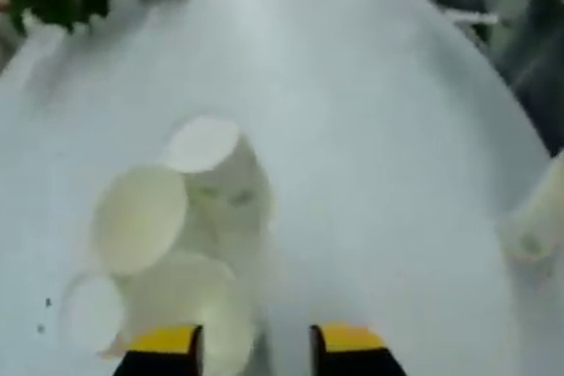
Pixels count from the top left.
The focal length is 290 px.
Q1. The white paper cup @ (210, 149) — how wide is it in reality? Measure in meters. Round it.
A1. 0.05 m

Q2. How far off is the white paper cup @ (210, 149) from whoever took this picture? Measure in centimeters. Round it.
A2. 17 cm

